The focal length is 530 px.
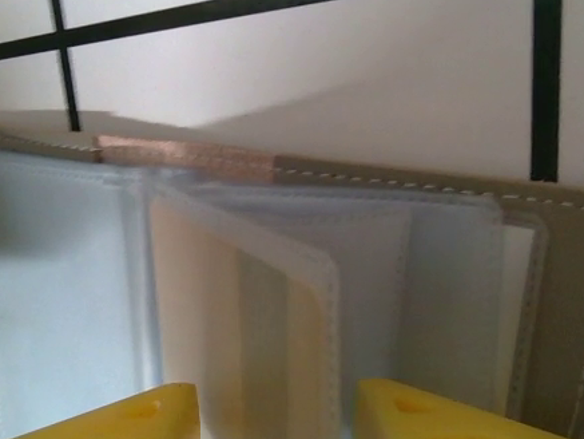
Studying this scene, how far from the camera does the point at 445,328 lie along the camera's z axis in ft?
0.305

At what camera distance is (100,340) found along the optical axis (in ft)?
0.407

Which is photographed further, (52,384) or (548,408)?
(52,384)

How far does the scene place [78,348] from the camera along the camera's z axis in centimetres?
12.8

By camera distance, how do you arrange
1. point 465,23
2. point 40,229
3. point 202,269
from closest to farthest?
1. point 465,23
2. point 202,269
3. point 40,229

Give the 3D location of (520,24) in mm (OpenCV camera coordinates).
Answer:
(34, -29, 80)

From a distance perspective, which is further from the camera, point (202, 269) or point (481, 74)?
point (202, 269)

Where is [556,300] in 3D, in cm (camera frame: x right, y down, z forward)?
(4.2, 1.3, 8.7)

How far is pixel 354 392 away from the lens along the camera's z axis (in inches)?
3.67

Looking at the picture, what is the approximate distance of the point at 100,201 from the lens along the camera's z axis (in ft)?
0.379

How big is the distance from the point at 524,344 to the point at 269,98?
6.2cm

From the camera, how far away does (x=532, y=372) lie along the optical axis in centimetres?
9.1

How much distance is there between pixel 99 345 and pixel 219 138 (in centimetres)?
5.9

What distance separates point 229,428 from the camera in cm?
10.9

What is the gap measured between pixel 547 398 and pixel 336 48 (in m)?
0.069

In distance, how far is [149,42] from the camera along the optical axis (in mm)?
108

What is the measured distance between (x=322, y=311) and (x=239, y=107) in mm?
42

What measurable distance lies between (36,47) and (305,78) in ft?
0.231

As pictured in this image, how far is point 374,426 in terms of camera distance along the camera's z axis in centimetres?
7.7

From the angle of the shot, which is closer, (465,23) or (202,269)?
(465,23)

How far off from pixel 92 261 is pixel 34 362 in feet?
0.129

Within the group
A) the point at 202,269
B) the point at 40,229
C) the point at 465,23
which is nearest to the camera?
the point at 465,23

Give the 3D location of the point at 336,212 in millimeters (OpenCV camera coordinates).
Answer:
(8, -1, 93)
